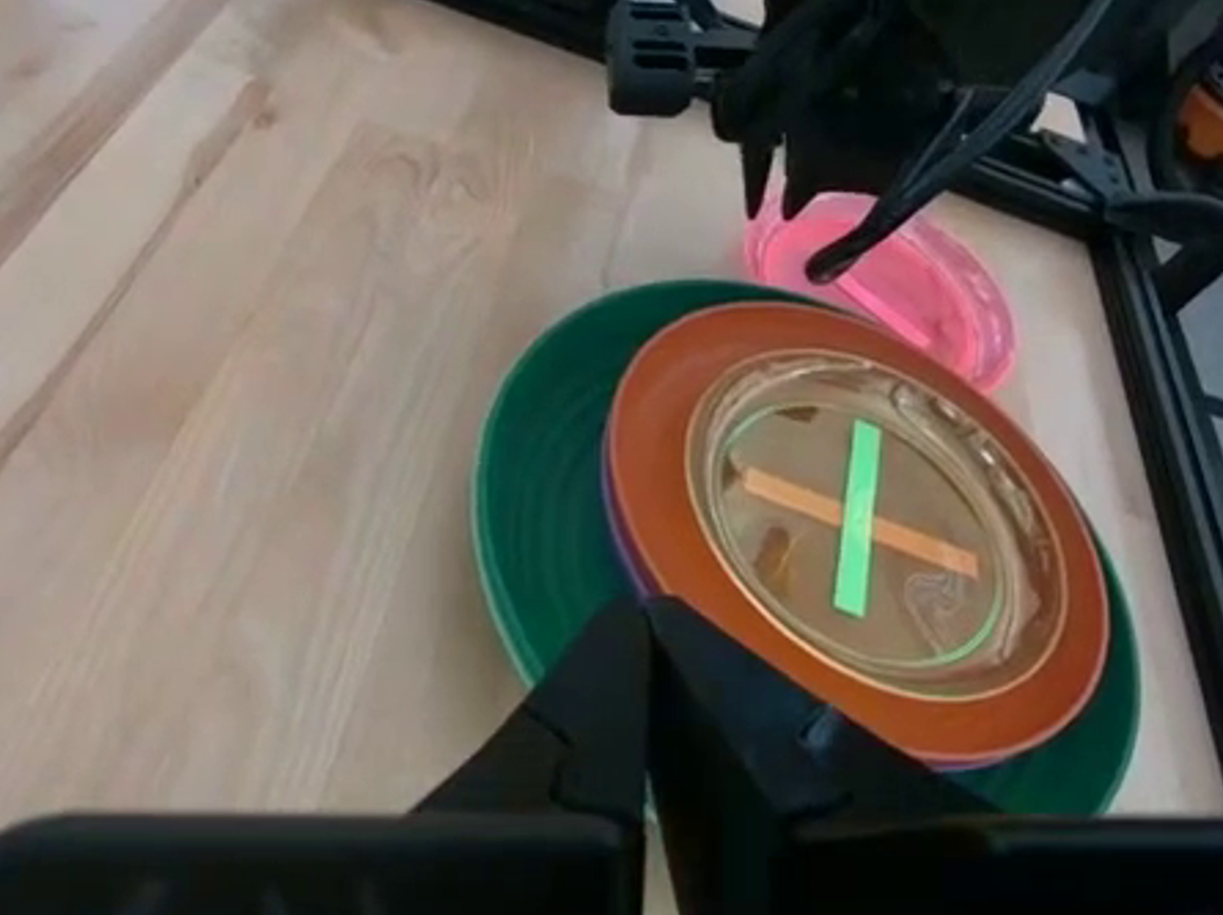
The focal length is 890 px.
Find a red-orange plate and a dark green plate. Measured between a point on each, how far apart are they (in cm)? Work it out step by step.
Red-orange plate: at (952, 724), depth ≈ 28.3 cm
Dark green plate: at (542, 545), depth ≈ 29.5 cm
Offset across the image ≈ 14.2 cm
Depth offset = 29.5 - 28.3 = 1.2 cm
Distance = sqrt(offset across the image^2 + depth offset^2) = sqrt(14.2^2 + 1.2^2) = 14.3 cm
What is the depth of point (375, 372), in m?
0.37
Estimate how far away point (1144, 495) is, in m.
0.44
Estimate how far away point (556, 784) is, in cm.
6.2
